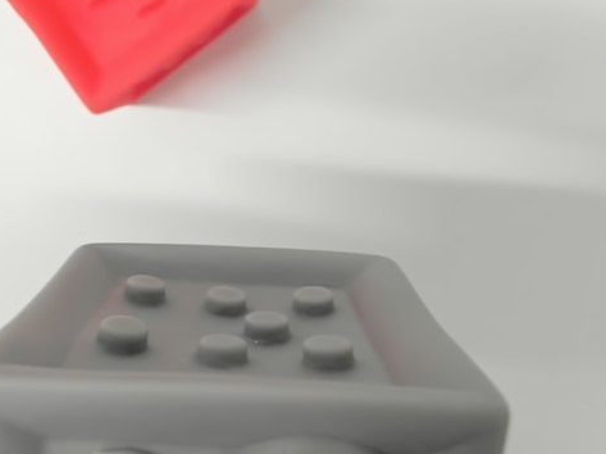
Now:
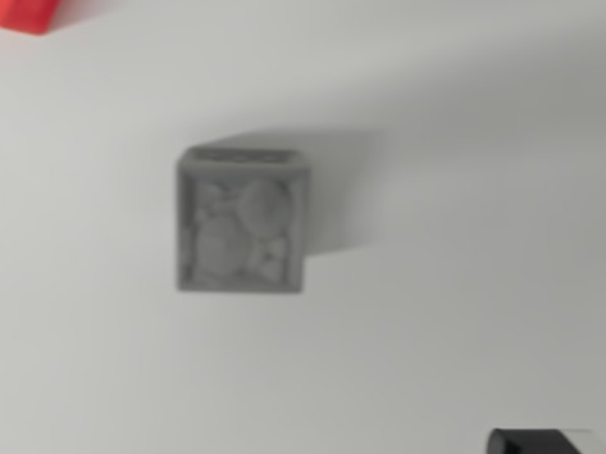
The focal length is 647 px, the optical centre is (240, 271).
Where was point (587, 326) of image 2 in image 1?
out of view
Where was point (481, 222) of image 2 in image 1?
out of view
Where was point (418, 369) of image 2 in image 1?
out of view
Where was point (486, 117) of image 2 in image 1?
[603, 402]
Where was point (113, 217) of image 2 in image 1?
hidden
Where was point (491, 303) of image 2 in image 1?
out of view
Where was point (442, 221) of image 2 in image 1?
out of view
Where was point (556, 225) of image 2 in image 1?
out of view
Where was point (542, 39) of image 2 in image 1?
out of view
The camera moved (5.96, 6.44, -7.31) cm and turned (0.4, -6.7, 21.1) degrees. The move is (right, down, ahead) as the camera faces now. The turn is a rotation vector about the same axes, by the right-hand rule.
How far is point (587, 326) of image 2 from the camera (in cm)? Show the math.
Match in image 1: out of view, so can't triangulate
Depth ~ 32.9 cm
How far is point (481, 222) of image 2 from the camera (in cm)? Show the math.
Match in image 1: out of view, so can't triangulate
Depth ~ 31.5 cm
